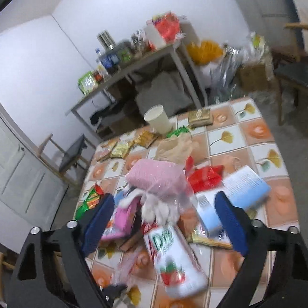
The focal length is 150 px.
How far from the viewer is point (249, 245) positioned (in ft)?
0.166

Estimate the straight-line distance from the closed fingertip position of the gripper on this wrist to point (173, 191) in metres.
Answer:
0.138

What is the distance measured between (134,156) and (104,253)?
336 mm

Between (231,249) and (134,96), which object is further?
(134,96)

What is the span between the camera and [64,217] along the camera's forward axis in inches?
54.81

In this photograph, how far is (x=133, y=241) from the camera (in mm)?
277

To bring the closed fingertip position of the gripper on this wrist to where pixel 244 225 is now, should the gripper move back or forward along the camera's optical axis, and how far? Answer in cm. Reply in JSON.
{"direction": "back", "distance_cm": 6.4}

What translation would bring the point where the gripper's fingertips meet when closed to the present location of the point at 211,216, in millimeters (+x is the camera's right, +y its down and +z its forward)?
(77, 57, 68)

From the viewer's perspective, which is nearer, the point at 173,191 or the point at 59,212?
the point at 173,191

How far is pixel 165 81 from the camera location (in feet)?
4.540

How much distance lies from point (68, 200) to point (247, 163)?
1.960 meters

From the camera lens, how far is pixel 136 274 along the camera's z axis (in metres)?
0.226

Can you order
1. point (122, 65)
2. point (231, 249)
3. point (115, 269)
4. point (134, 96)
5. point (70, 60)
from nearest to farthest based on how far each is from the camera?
point (231, 249) → point (115, 269) → point (122, 65) → point (134, 96) → point (70, 60)

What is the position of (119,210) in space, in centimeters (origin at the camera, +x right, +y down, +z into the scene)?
(-6.5, 10.6, 25.5)

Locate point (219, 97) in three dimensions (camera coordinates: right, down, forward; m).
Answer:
(0.547, -0.477, 1.079)

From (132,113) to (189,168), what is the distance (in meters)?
1.242

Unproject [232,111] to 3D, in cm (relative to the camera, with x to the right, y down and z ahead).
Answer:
(24.8, -13.9, 40.6)

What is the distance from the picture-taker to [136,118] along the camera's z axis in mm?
1476

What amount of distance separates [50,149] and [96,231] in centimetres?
192.3

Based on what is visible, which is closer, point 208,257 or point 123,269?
point 208,257

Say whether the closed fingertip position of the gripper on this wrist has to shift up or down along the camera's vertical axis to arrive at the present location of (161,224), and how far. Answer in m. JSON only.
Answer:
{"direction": "down", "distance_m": 0.073}

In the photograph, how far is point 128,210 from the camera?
0.237m

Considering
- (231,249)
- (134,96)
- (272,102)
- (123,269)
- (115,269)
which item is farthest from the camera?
(134,96)

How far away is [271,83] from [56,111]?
104.79 inches

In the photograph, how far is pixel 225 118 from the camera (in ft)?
1.325

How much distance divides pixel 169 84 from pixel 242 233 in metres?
1.548

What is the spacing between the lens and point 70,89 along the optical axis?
1807mm
